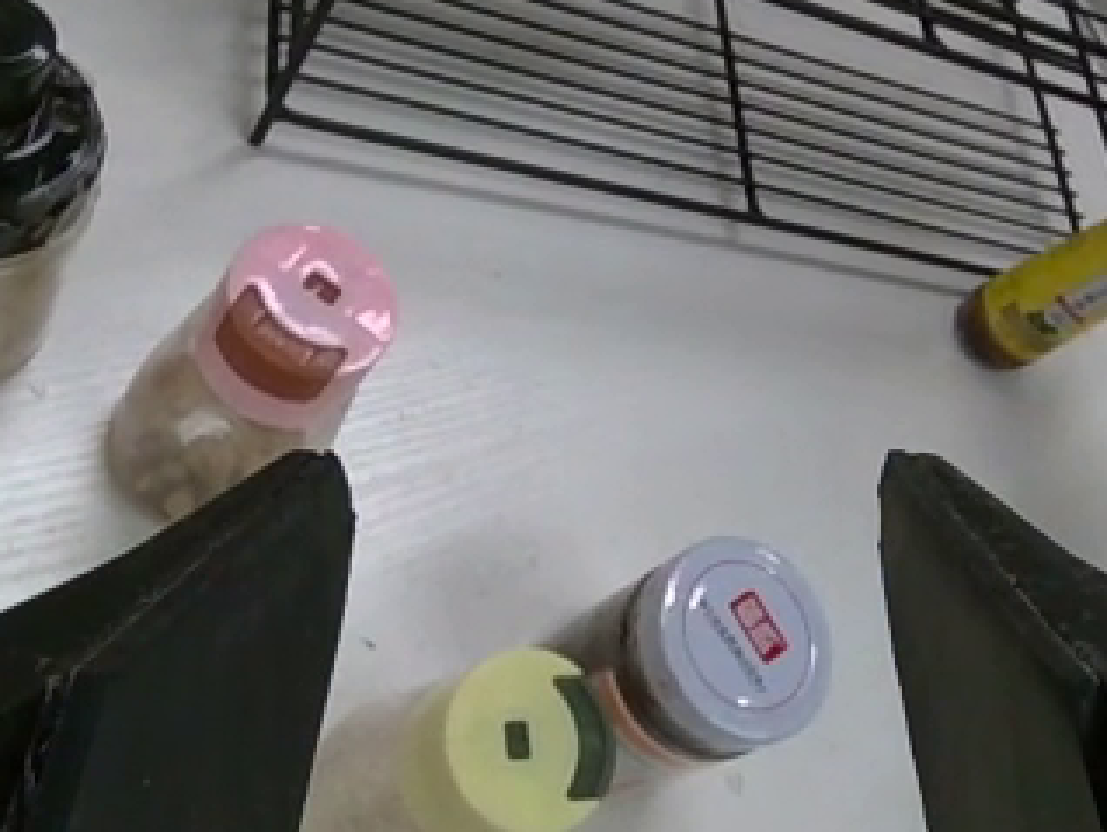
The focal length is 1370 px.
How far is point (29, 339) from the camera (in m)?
0.404
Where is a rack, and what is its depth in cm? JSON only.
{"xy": [889, 40], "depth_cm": 67.5}
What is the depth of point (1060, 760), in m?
0.081
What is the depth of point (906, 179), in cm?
68.9
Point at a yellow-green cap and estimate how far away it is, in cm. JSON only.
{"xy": [509, 746], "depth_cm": 33.4}
